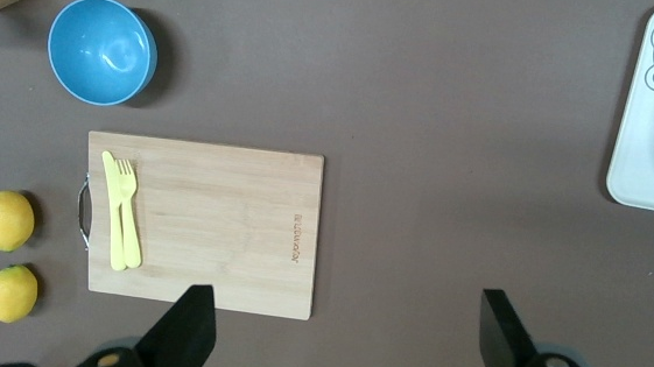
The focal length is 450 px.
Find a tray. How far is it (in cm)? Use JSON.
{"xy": [653, 150], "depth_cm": 59.6}
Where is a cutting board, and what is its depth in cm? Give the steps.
Location: (210, 220)
Edges: (85, 212), (318, 238)
Apparent size = sqrt((318 - 85)**2 + (238 - 212)**2) = 234 px
Actual size ~ 34.3 cm
Distance = focal length * actual size / apparent size = 450 * 34.3 / 234 = 66.0 cm
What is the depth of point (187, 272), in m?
0.644
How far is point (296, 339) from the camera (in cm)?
66.2
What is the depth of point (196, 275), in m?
0.644
